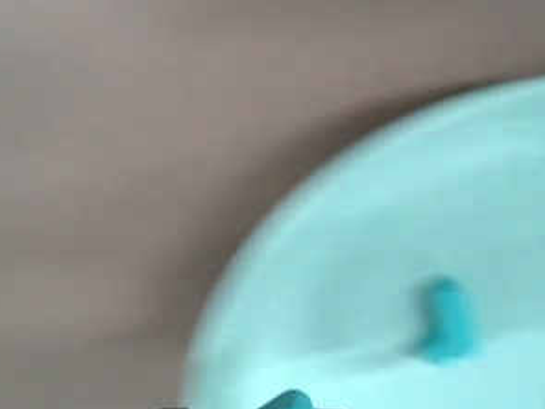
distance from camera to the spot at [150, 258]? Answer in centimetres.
about 20.7 centimetres
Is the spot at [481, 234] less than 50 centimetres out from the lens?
yes
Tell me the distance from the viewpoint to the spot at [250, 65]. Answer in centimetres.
about 18.4 centimetres
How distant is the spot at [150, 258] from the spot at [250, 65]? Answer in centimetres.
about 6.3 centimetres
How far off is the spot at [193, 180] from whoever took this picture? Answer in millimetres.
about 197 millimetres
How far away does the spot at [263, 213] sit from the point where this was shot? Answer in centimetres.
about 20.2 centimetres
